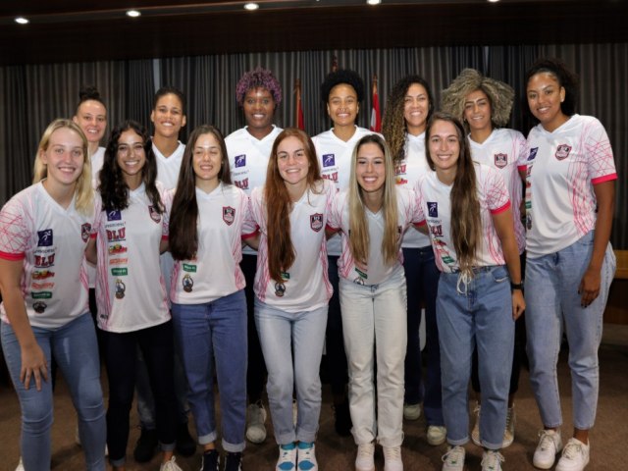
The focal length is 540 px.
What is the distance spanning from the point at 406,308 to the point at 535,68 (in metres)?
1.40

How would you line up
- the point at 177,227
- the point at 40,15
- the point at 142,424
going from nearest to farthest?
the point at 177,227 < the point at 142,424 < the point at 40,15

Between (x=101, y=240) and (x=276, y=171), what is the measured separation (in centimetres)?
87

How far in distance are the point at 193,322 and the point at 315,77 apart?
4066 millimetres

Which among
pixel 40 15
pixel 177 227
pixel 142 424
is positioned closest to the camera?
pixel 177 227

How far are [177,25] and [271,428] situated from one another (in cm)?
352

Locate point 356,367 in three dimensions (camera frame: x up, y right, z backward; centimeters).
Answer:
(-65, 21, -266)

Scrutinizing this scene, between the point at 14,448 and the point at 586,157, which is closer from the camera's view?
the point at 586,157

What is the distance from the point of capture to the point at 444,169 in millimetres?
2486

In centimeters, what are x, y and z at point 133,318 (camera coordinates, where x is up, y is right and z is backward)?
(-37, -80, -240)

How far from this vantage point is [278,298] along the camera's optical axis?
260 cm

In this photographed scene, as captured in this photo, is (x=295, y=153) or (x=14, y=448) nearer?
(x=295, y=153)

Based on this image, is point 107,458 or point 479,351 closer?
point 479,351

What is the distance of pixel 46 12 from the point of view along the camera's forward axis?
4.49 metres

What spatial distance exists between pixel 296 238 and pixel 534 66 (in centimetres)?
153

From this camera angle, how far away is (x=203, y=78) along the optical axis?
6074 mm

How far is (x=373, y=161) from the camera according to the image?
2562 mm

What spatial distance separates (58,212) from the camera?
85.9 inches

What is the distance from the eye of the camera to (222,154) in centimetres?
264

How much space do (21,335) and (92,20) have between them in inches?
135

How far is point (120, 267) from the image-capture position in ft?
7.89

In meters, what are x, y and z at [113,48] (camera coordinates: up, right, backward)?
(1.91, -2.05, -5.55)

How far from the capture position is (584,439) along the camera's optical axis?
108 inches
